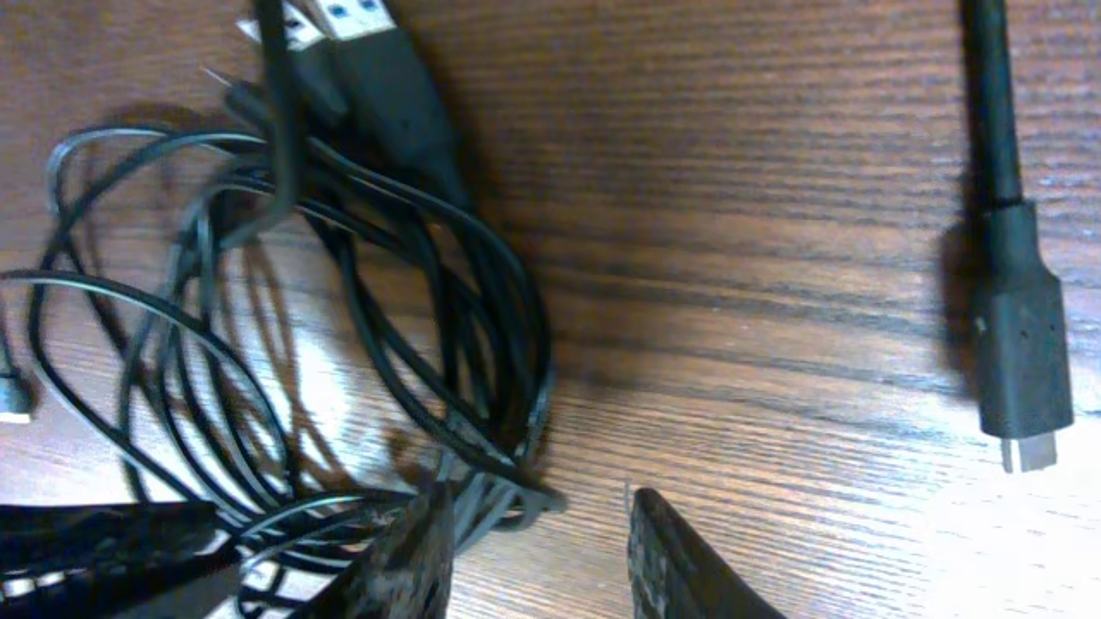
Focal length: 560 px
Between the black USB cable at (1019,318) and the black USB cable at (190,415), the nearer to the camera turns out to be the black USB cable at (1019,318).
